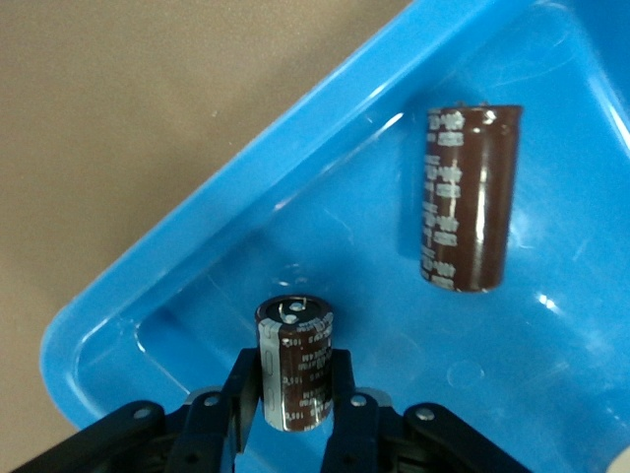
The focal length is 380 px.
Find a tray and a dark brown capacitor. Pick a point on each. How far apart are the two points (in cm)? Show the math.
Tray: at (311, 212), depth ≈ 15.2 cm
Dark brown capacitor: at (471, 140), depth ≈ 11.7 cm
Gap in the image plane ≈ 5.4 cm
Depth gap = 15.2 − 11.7 = 3.5 cm
Straight-line distance = √(gap in the image plane² + depth gap²) = √(5.4² + 3.5²) = 6.4 cm
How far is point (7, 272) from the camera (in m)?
0.166
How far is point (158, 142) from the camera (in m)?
0.148
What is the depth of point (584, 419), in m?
0.182
